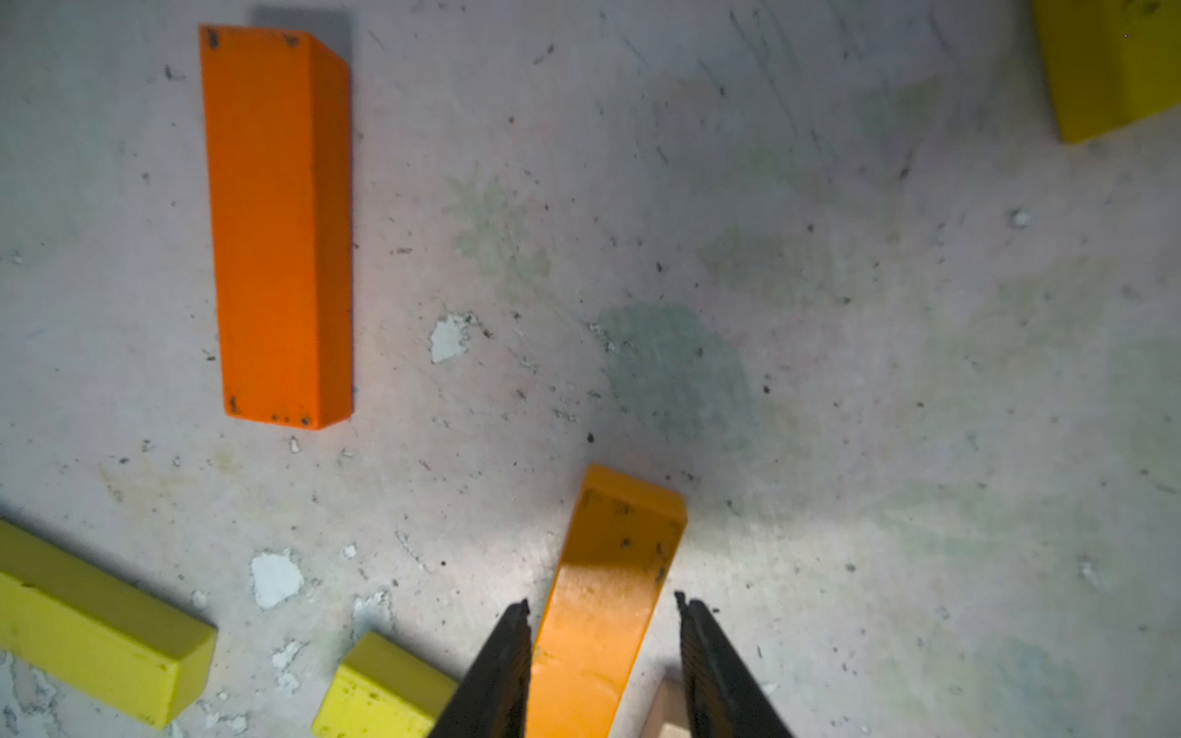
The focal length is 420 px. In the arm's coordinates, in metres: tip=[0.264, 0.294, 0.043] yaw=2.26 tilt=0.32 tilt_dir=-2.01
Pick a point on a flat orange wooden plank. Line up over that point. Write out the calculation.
Flat orange wooden plank: pixel (608, 561)
Where the gripper would land: (605, 577)
Offset right in the picture ≈ 0.001 m
Offset up in the picture ≈ 0.004 m
Picture right, in the arm's axes = (cos(yaw), sin(yaw)) = (cos(2.26), sin(2.26)) = (-0.636, 0.772)
Picture up, in the arm's axes = (-sin(yaw), cos(yaw)) = (-0.772, -0.636)
Move = offset right × picture right + offset up × picture up = 0.001 × (-0.636, 0.772) + 0.004 × (-0.772, -0.636) = (-0.004, -0.002) m
Target = tip + move = (0.264, 0.294) + (-0.004, -0.002) = (0.260, 0.292) m
Distance to move = √((-0.004)² + (-0.002)²) = 0.004 m
Lined up to begin with (within 0.02 m)? 0.004 < 0.02, so yes
